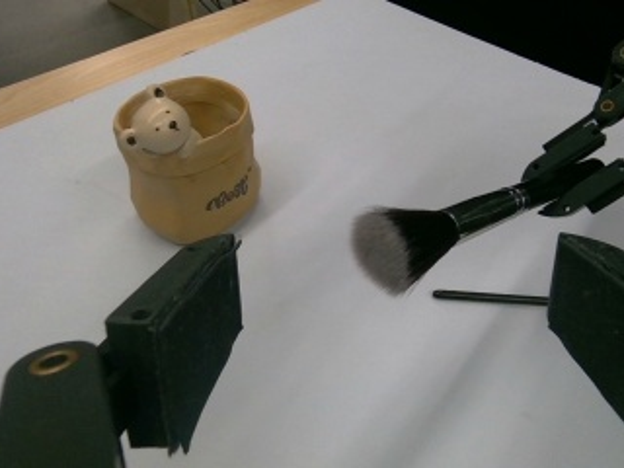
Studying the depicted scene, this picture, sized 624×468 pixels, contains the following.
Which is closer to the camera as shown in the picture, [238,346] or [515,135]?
[238,346]

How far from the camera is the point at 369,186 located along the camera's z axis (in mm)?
330

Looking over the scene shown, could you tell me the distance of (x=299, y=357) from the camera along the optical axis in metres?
0.240

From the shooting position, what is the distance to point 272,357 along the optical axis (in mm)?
240

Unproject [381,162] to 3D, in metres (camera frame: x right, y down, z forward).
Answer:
(0.058, -0.059, 0.348)

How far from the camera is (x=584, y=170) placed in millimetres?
177

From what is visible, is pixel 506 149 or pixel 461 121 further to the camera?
pixel 461 121

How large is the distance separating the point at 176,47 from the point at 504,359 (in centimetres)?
46.8

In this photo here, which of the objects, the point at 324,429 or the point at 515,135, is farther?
the point at 515,135

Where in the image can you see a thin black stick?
(490, 297)

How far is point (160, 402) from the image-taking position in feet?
0.223

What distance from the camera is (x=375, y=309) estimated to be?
0.851ft

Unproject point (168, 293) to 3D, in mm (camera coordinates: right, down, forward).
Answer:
(-24, 10, 74)

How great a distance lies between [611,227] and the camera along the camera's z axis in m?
0.304

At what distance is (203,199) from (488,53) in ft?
1.293

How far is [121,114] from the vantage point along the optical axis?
0.252 m

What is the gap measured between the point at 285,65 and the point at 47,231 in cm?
27.2

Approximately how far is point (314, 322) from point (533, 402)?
0.427 ft
